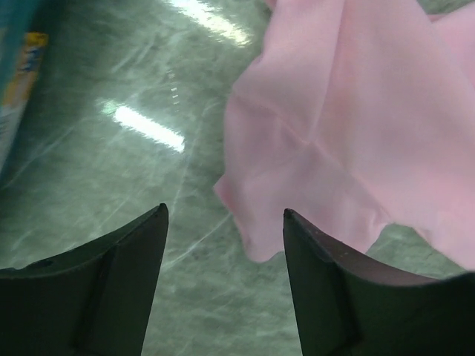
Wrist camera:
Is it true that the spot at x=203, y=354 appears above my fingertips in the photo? no
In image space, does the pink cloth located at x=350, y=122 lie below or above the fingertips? above
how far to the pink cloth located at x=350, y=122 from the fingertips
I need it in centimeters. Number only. 12.0
